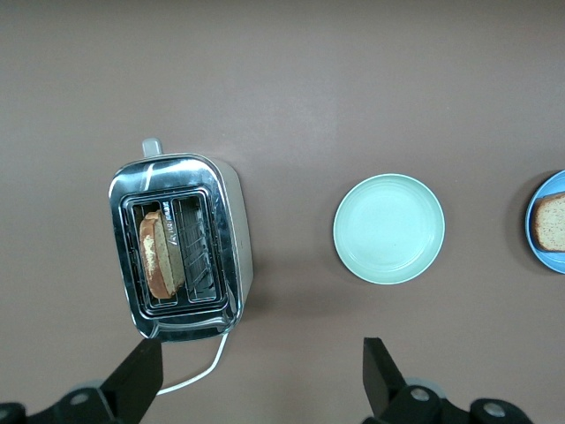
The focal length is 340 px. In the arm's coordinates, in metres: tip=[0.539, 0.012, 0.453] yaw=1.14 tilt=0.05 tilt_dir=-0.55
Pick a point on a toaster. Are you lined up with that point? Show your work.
Toaster: pixel (195, 189)
Where the gripper would land: (281, 215)
Error right in the image ≈ -0.104 m
Error up in the image ≈ 0.060 m
Image right, in the arm's axes = (cos(yaw), sin(yaw)) = (cos(1.14), sin(1.14)) = (0.418, 0.909)
Image up, in the arm's axes = (-sin(yaw), cos(yaw)) = (-0.909, 0.418)
Move = error right × image right + error up × image up = -0.104 × (0.418, 0.909) + 0.060 × (-0.909, 0.418) = (-0.098, -0.069) m
Target = tip + move = (0.539, 0.012) + (-0.098, -0.069) = (0.441, -0.057) m
Distance to move = √((-0.098)² + (-0.069)²) = 0.120 m
Lined up (within 0.02 m)? 0.120 ≥ 0.02, so no
